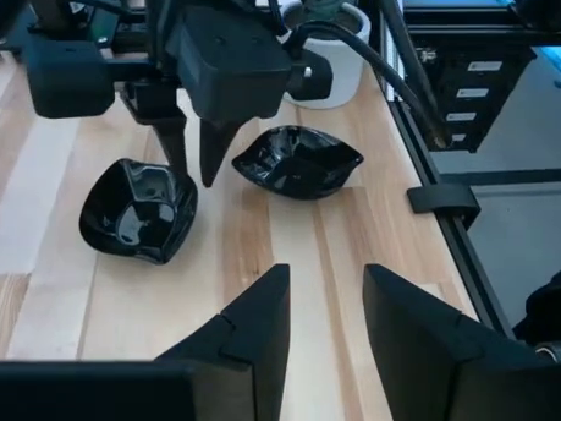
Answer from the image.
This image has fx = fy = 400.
Quick one: how much further out is the wavy plate at pixel [297, 164] than the point at [136, 72]? A rough figure will do. Write numbers in words.
Ten centimetres

Quick one: depth of the rounded plate at pixel [138, 212]? A rough figure will do. Write numbers in words.
Thirty-one centimetres

Camera-to-point at [114, 260] range? A rough figure will do. Write numbers in words.
Thirty centimetres

Can you see whether the point at [276, 118] or the point at [17, 208] is farther from the camera?
The point at [276, 118]

Is the point at [436, 93] less than 76 centimetres out from the lens? Yes or no?
Yes

